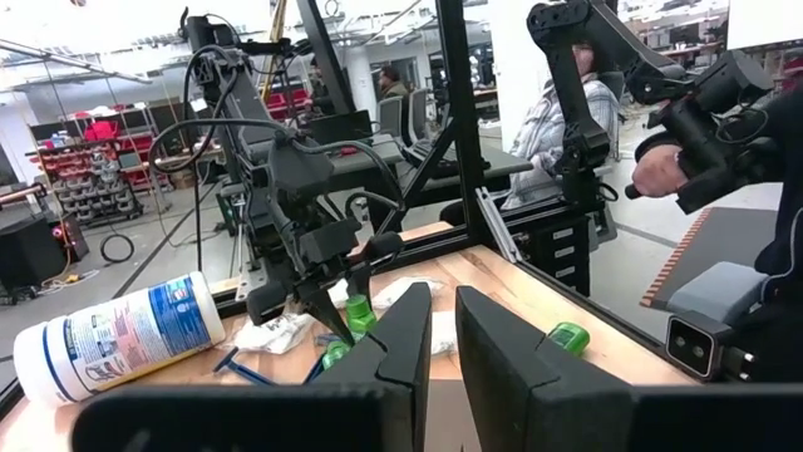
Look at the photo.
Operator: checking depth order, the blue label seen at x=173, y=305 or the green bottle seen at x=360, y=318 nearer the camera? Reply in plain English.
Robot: Of the blue label seen at x=173, y=305 and the green bottle seen at x=360, y=318, the shallower in depth is the green bottle.
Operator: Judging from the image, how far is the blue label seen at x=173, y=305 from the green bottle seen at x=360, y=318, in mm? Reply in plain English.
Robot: From the blue label seen at x=173, y=305 to the green bottle seen at x=360, y=318 it is 269 mm.
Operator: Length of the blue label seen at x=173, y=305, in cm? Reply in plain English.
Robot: In the real world, the longest dimension of the blue label seen at x=173, y=305 is about 9.3 cm.
